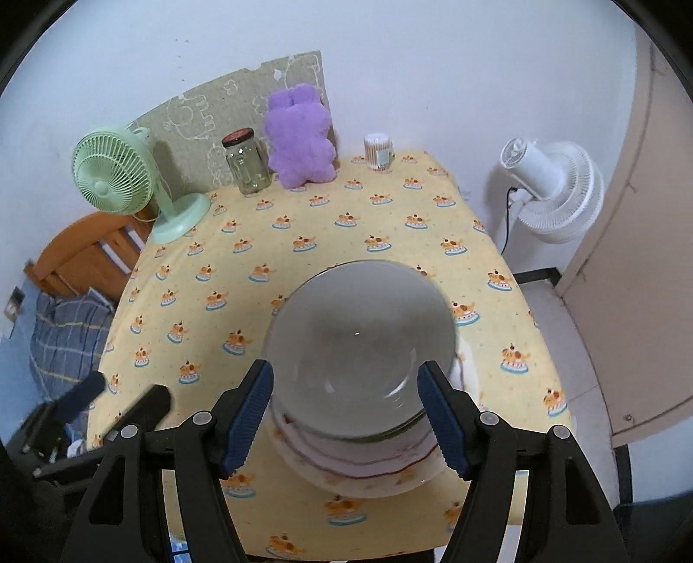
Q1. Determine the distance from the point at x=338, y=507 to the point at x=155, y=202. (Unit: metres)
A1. About 0.816 meters.

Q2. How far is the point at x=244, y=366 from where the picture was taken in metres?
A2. About 0.306 meters.

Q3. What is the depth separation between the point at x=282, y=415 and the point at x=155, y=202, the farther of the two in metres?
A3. About 0.373 meters.

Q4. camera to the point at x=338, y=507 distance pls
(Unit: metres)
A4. About 0.199 meters.

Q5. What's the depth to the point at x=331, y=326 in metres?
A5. About 0.199 meters.

